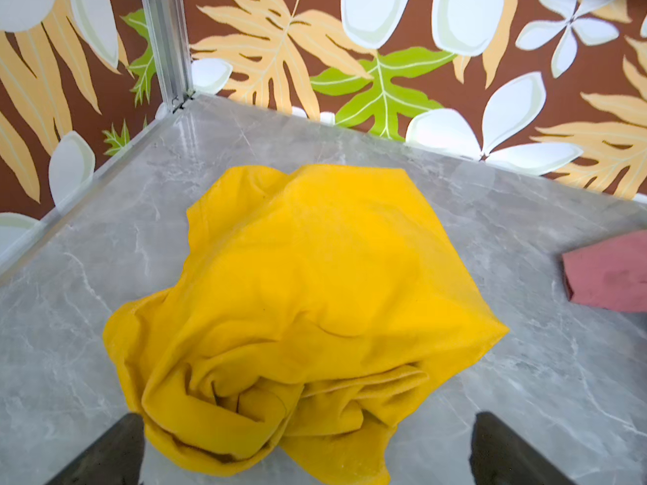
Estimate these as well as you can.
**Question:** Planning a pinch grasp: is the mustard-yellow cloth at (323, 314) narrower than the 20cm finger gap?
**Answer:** No

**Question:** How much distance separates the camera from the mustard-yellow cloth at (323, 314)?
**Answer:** 23.1cm

